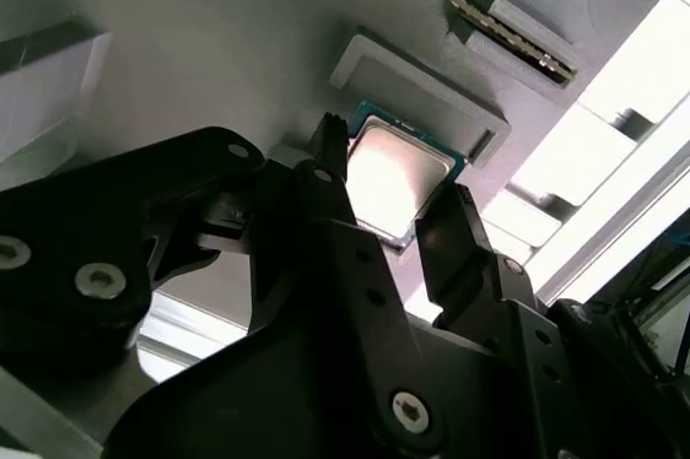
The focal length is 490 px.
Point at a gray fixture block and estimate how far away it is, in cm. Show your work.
Location: (373, 71)
Endpoints: (343, 55), (500, 144)
Apparent size = √((500 − 343)² + (144 − 55)²) = 180 px
Physical size ≈ 5.8 cm
Distance = focal length × physical size ÷ apparent size = 490 × 5.8 ÷ 180 = 15.8 cm
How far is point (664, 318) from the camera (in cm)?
113.5
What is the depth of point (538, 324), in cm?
9.7
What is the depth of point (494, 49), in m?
0.130
